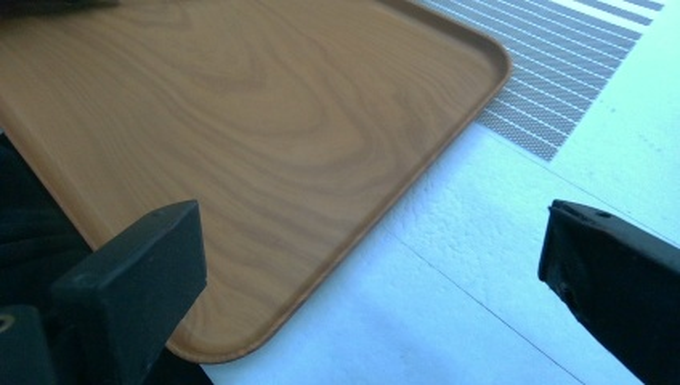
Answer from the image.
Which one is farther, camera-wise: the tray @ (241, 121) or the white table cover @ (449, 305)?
The tray

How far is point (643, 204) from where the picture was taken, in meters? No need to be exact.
Around 0.19 m

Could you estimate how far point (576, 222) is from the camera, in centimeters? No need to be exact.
Around 8 cm

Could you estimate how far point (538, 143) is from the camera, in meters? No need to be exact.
Around 0.21 m

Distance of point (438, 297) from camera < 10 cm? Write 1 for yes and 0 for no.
0

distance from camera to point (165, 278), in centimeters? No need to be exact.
Around 7 cm

